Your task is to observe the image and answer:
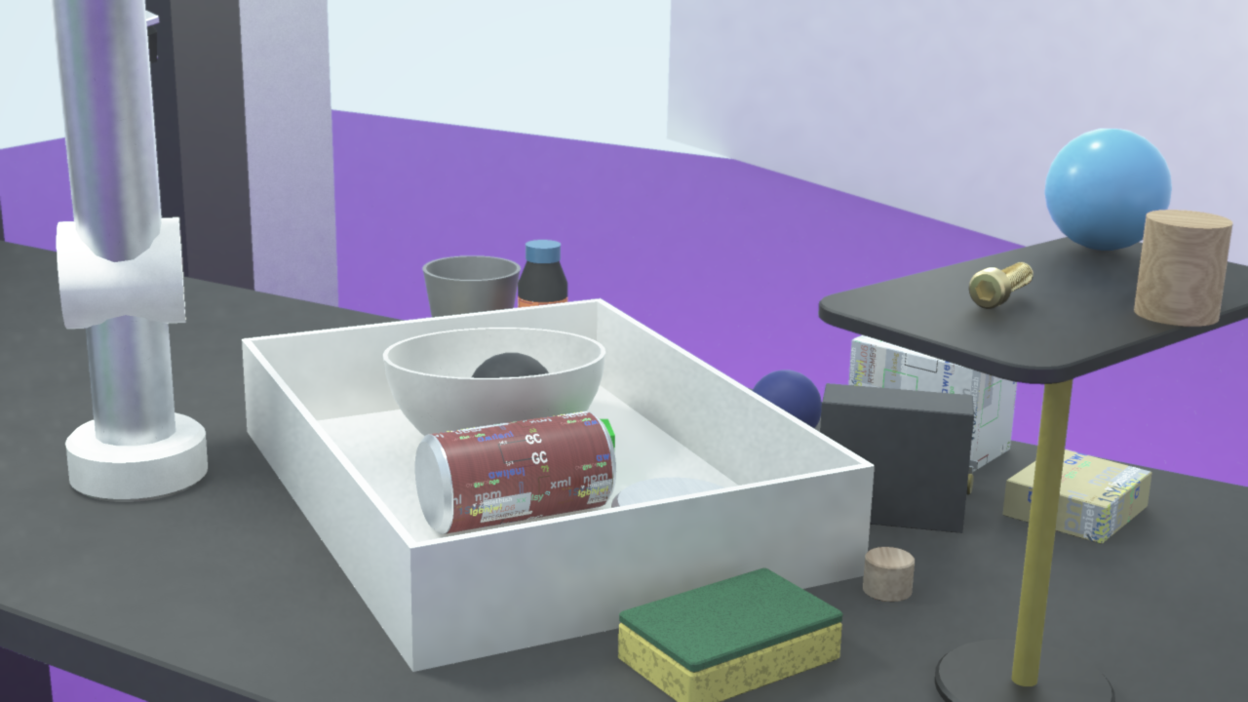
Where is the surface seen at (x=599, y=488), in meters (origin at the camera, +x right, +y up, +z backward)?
(-0.017, -0.092, -1.030)

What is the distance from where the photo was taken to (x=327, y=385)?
1205 millimetres

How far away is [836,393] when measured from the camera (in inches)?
41.34

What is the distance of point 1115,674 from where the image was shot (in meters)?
0.866

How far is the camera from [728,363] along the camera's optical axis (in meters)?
3.651

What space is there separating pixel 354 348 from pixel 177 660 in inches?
15.41

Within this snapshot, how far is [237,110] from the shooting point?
251.2 centimetres

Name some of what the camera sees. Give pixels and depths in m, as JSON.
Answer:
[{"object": "bolt", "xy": [998, 284], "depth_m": 0.730}, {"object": "ball", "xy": [1107, 188], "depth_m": 0.817}]

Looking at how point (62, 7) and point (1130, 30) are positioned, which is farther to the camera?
point (1130, 30)

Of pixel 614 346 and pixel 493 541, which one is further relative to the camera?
pixel 614 346

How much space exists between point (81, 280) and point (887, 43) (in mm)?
4507

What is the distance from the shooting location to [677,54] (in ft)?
20.748

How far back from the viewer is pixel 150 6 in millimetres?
2367

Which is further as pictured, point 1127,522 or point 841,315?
point 1127,522

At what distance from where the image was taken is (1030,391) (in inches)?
137.99

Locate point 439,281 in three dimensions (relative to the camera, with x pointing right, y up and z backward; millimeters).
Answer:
(-159, 60, -1328)

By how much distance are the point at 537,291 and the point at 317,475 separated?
0.356 metres

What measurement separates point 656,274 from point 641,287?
0.145 m
